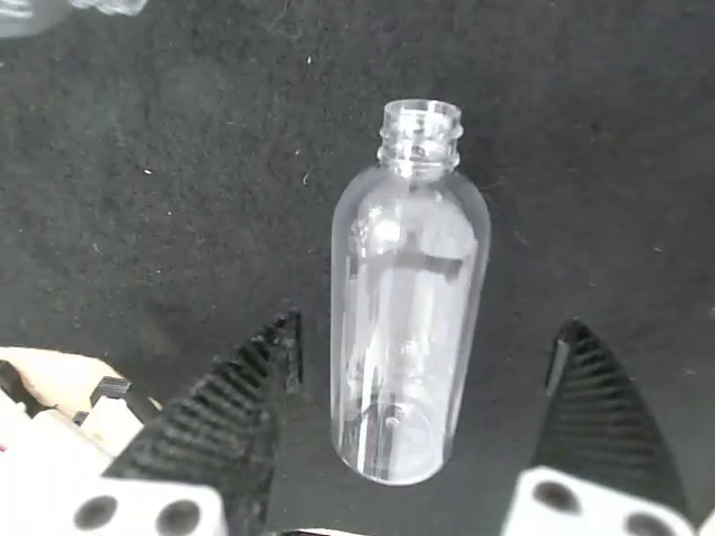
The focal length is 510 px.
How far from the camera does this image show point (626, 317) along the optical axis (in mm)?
161

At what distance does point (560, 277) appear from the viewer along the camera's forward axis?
0.515 ft

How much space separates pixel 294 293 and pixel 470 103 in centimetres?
8.2

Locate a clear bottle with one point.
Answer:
(408, 336)

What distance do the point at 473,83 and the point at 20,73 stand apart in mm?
128

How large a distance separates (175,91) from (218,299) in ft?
0.229

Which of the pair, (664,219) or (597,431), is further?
(664,219)

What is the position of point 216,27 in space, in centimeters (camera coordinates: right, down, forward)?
(-3.5, -6.2, 13.4)

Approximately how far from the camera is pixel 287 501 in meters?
0.228

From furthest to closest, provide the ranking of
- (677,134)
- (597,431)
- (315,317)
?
(315,317), (677,134), (597,431)

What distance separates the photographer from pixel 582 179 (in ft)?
0.466

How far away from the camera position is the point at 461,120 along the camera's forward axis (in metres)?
0.138

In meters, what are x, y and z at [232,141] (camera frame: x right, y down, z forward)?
(-0.034, -0.036, 0.148)

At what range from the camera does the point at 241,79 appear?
0.140m

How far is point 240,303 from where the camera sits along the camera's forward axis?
0.176 m

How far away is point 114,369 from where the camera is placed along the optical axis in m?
0.199

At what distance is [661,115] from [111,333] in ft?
0.627

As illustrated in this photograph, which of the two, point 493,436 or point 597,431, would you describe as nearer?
point 597,431
